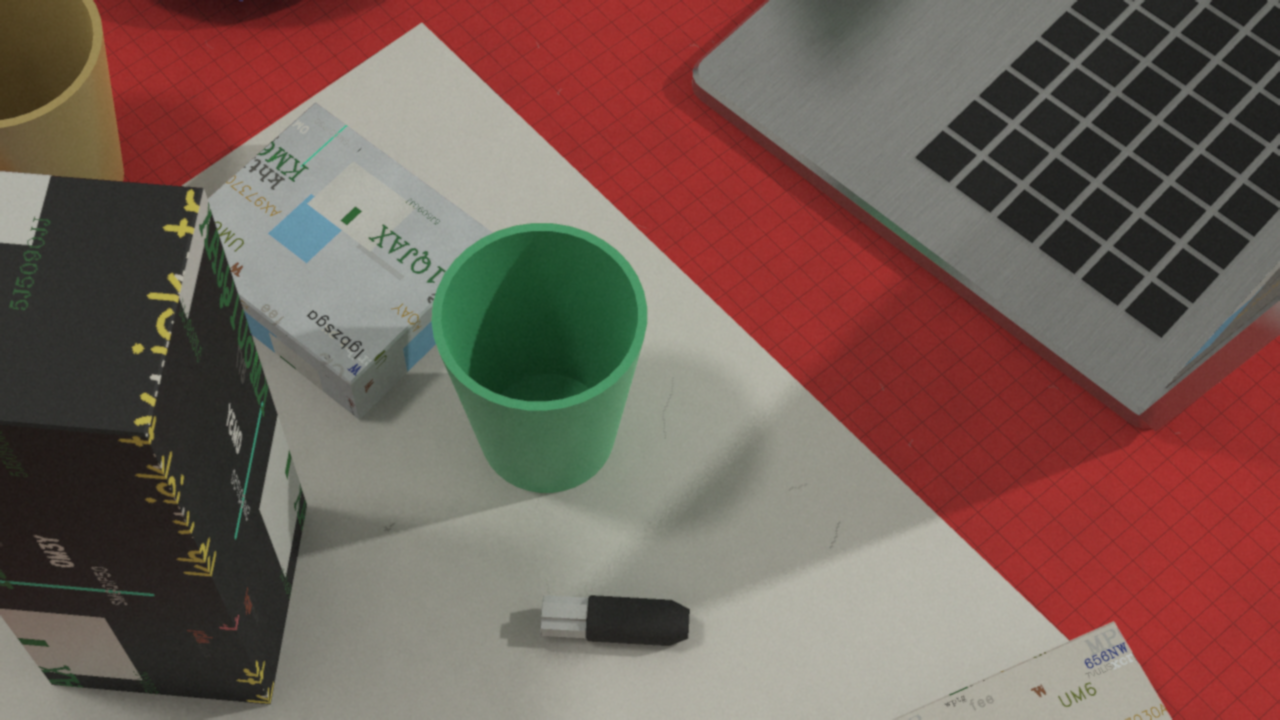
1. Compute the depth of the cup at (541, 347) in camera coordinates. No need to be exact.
69 centimeters.
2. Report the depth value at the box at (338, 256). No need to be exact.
70 centimeters.
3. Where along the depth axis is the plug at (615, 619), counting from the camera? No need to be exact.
66 centimeters.
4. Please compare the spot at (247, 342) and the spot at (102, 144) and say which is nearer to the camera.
The spot at (247, 342).
